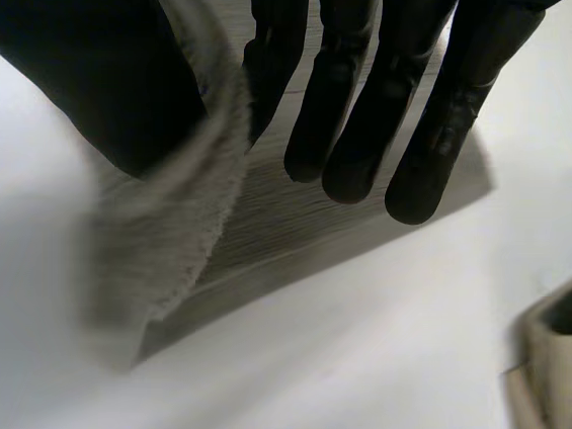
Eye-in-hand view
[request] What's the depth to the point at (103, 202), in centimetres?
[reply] The depth is 17.9cm.
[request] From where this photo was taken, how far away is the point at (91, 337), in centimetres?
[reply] It's roughly 16.3cm from the lens.
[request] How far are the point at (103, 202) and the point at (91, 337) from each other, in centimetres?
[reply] It comes to 5.8cm.
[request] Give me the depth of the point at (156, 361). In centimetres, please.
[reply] Around 17.3cm.
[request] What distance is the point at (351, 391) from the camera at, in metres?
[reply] It's about 0.215m away.
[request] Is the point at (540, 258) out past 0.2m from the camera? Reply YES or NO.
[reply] YES
